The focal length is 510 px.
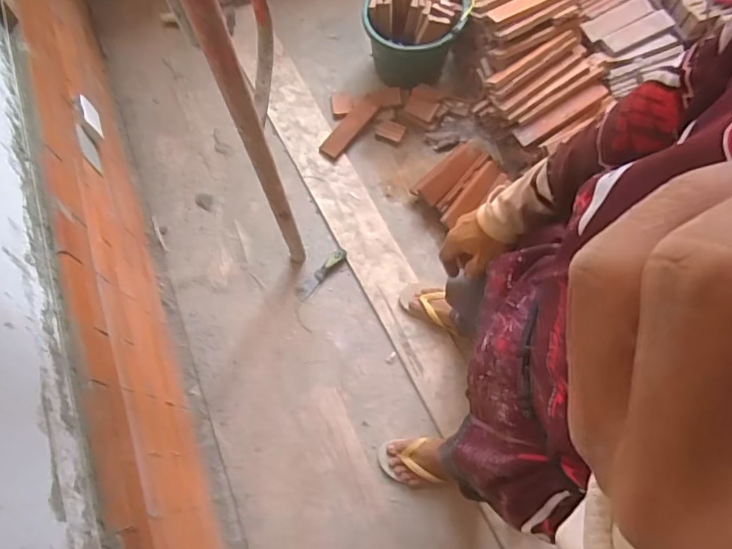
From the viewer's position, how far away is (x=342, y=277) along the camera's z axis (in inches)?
55.42

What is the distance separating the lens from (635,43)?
145.5 cm

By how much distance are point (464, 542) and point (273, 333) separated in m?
0.686

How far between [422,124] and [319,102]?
32.6 cm

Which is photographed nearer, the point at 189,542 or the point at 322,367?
the point at 189,542

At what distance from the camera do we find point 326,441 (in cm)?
126.4

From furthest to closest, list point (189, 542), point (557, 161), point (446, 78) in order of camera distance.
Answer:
point (446, 78), point (189, 542), point (557, 161)

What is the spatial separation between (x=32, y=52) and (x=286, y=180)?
68.5cm

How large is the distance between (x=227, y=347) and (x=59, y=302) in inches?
22.54

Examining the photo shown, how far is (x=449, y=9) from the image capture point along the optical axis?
1.453 metres

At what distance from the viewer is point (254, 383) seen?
129.8 cm

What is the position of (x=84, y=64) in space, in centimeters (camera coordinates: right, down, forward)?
(-78.3, -58.4, 135.7)

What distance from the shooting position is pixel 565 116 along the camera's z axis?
4.550 ft

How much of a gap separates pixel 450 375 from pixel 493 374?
0.857 metres

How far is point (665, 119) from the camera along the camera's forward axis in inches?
16.77

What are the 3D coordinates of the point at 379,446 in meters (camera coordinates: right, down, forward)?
(0.031, 0.425, 1.272)

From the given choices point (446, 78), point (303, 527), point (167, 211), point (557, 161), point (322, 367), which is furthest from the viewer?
point (446, 78)

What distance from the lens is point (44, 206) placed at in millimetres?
864

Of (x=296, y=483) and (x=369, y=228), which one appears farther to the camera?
(x=369, y=228)

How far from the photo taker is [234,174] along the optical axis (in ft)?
4.911

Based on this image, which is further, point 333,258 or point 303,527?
point 333,258

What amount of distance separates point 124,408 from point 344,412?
0.574 m

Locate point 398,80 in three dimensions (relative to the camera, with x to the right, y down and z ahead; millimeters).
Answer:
(99, -620, 1655)
